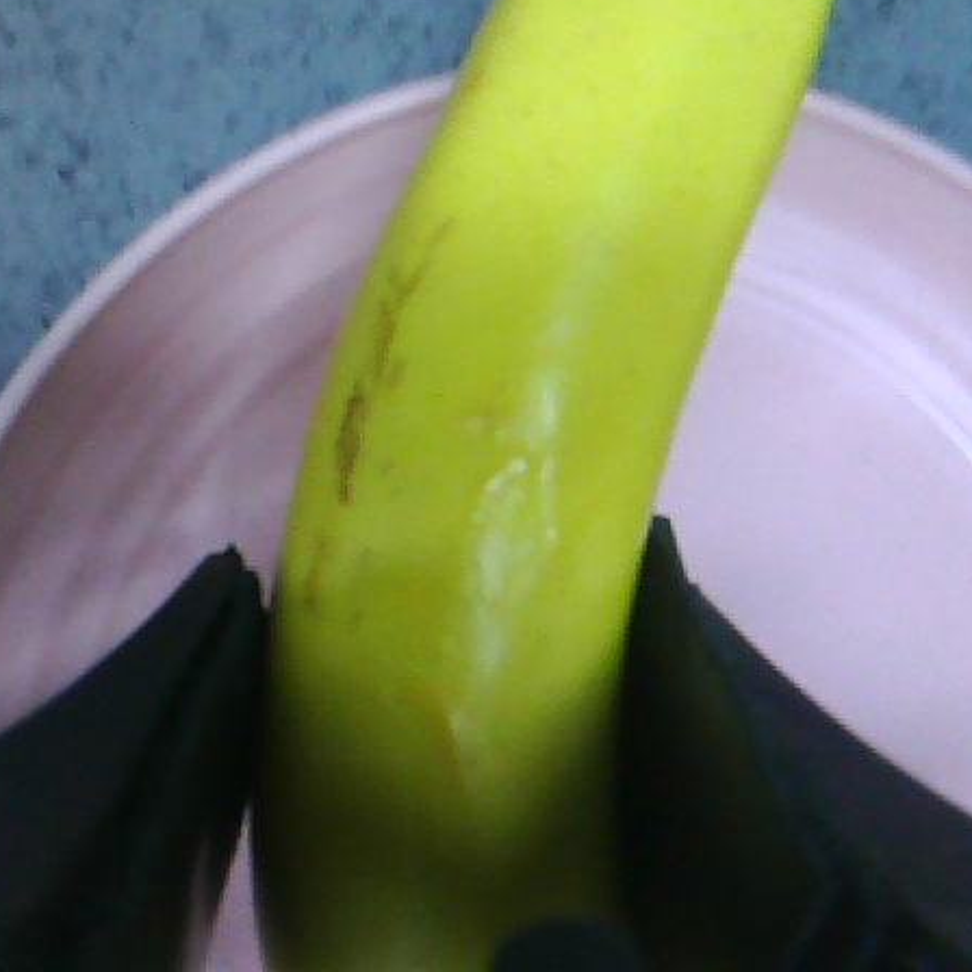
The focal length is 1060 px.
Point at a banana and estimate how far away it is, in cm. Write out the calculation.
Pixel: (530, 320)
Edges: (321, 393), (659, 473)
Size in pixels = √((659 − 321)² + (473 − 393)²) = 347 px
True size ≈ 3.6 cm
Distance from the camera = focal length × true size ÷ size in pixels = 1060 × 3.6 ÷ 347 = 11.0 cm
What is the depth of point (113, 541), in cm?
14.2
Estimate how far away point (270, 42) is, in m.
0.176
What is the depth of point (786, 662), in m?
0.162
